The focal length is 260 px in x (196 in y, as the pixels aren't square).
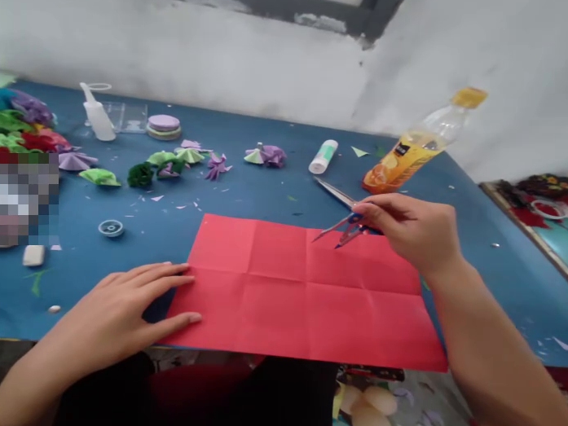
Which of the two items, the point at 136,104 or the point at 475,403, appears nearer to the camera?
the point at 475,403

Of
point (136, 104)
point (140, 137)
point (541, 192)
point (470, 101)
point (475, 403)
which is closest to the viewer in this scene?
point (475, 403)

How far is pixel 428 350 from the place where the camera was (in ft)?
0.896

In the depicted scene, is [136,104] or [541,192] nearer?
[136,104]

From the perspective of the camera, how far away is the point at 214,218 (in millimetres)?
348

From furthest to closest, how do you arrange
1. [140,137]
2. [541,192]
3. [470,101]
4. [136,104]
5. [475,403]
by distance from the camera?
[541,192]
[136,104]
[140,137]
[470,101]
[475,403]

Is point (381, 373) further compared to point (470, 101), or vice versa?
point (381, 373)

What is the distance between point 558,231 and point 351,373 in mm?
897

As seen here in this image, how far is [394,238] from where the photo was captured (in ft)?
0.866

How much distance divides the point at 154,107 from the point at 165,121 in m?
0.127

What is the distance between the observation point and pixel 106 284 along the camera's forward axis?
218mm

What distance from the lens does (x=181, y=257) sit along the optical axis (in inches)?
11.53

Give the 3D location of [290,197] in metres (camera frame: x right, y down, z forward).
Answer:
(0.008, -0.030, 0.418)

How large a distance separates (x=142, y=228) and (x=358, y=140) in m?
0.518

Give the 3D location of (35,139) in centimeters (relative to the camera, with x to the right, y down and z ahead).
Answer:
(-35.4, -14.0, 33.7)

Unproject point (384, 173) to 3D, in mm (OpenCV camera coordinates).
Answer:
(156, -80, 444)

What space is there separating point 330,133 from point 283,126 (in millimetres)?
105

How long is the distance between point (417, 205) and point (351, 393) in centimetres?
101.5

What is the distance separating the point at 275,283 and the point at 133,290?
0.156 metres

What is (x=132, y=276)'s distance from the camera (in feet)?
0.747

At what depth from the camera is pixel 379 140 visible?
2.104ft

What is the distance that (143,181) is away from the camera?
1.137 ft

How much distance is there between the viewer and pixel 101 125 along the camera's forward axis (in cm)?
39.7
